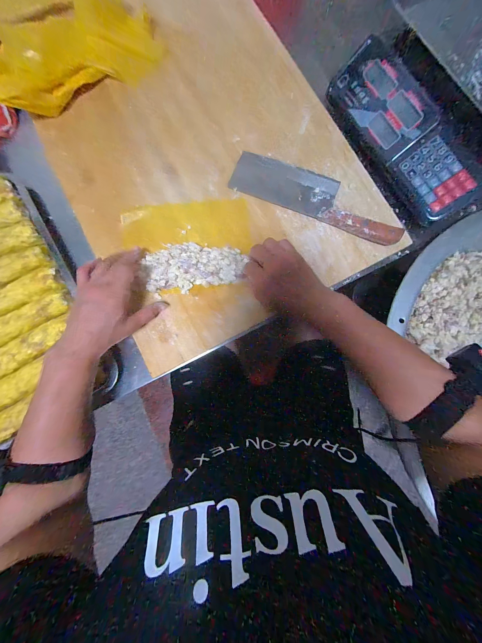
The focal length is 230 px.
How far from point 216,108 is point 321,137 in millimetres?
197

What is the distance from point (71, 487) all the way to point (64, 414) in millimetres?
86

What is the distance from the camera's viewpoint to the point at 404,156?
38.7 cm

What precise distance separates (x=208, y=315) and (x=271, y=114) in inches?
15.00

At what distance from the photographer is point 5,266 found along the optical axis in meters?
0.362

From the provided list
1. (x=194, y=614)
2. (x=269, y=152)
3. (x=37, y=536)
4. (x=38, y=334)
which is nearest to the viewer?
(x=194, y=614)

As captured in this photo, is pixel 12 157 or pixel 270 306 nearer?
pixel 270 306

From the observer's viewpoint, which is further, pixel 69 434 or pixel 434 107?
pixel 434 107

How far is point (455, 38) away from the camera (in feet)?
1.247

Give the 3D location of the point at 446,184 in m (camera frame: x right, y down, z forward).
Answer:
(0.335, -0.223, 0.373)

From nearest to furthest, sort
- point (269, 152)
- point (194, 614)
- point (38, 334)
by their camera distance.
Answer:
point (194, 614), point (38, 334), point (269, 152)

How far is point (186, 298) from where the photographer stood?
371mm

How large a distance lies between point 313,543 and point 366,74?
643mm

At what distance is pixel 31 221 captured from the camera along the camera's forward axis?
38.2 cm

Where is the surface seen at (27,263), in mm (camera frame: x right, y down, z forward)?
(-335, -91, 360)

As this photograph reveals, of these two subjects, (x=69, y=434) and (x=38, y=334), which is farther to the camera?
(x=38, y=334)

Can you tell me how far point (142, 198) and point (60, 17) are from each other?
0.314 meters

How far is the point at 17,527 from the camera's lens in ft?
0.764

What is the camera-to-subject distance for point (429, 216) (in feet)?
1.285

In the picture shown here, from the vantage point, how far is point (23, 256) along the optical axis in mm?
356

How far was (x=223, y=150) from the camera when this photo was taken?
1.339ft

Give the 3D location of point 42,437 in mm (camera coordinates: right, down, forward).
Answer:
(-226, 132, 260)

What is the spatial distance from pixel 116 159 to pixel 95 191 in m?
0.068
